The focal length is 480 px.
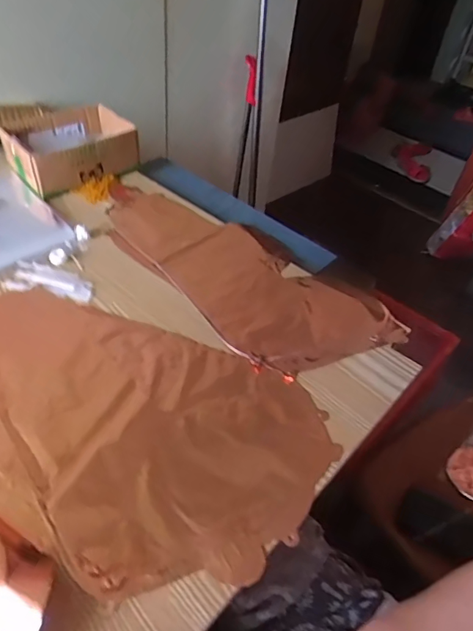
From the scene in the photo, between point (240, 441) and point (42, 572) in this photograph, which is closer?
point (42, 572)

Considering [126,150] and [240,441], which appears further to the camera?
[126,150]

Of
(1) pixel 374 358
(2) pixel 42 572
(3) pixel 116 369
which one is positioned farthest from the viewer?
(1) pixel 374 358

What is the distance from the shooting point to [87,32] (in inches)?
41.58

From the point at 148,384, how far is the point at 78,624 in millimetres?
222

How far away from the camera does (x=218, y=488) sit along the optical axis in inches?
16.80

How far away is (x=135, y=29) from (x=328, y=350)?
878mm

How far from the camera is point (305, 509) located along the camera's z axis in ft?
1.392

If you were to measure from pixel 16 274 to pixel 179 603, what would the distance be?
43.6 centimetres

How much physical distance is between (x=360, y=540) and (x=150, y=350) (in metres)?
0.487

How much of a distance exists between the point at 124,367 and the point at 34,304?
0.494ft

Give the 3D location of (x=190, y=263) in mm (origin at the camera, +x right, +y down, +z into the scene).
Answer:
(-63, -70, 641)

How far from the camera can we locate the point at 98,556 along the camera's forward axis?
37.5 cm

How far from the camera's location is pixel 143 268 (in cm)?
64.2

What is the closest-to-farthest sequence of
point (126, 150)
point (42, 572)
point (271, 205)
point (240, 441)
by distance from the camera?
point (42, 572), point (240, 441), point (126, 150), point (271, 205)

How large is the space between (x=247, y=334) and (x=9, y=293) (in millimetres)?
300

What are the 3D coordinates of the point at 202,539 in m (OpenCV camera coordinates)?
(-0.029, 0.187, 0.395)

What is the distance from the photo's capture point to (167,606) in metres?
0.362

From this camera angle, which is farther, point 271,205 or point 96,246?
point 271,205

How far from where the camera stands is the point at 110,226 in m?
0.700

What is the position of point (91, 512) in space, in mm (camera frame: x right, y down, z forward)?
(-123, 167, 397)

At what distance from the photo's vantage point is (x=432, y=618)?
0.356 m

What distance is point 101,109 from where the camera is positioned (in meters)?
0.822
